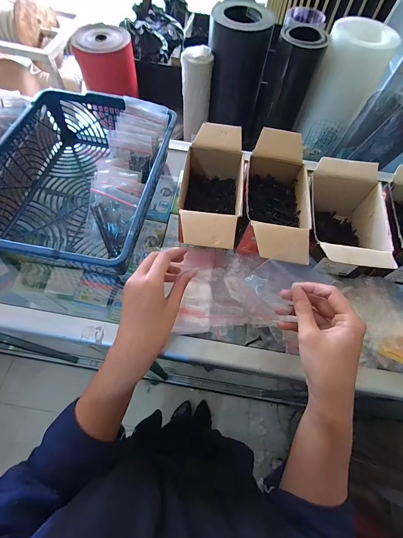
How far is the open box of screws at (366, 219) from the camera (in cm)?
35.7
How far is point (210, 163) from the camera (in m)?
0.342
